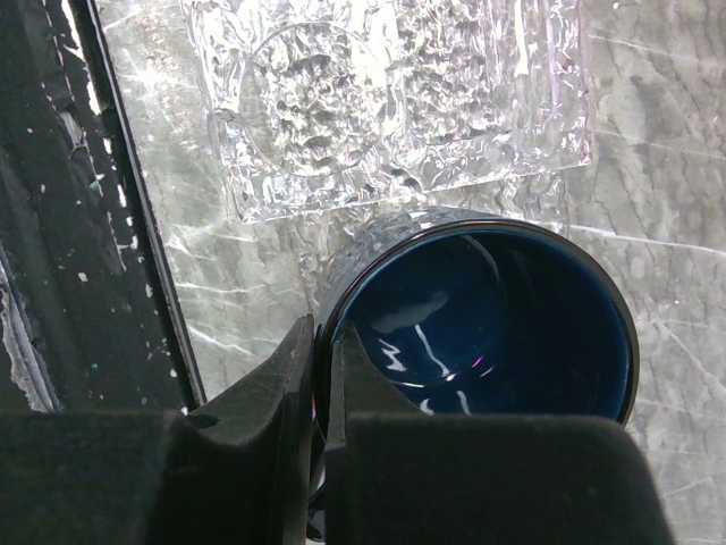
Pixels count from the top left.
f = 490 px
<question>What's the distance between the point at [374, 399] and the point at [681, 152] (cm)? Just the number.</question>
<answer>19.7</answer>
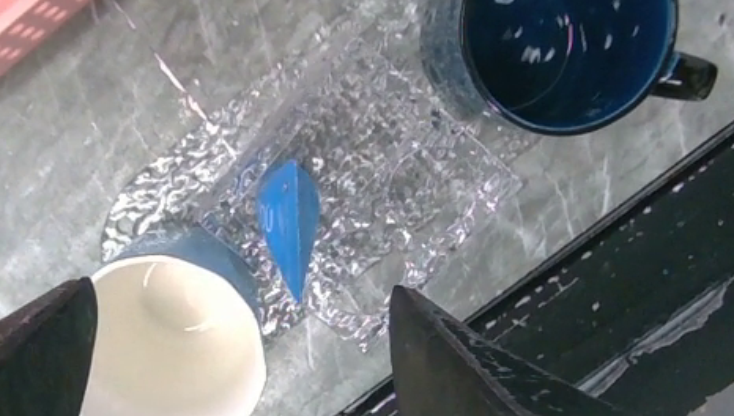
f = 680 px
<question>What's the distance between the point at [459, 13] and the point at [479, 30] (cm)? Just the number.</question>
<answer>8.3</answer>
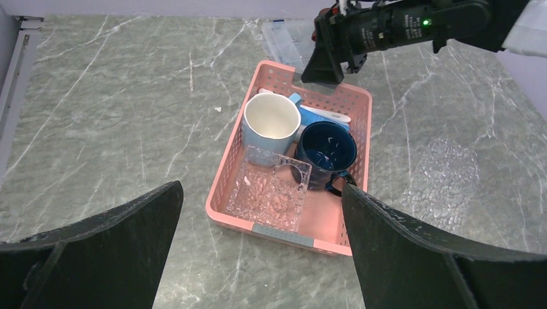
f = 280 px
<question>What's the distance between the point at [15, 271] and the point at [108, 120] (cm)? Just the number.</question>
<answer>49.1</answer>
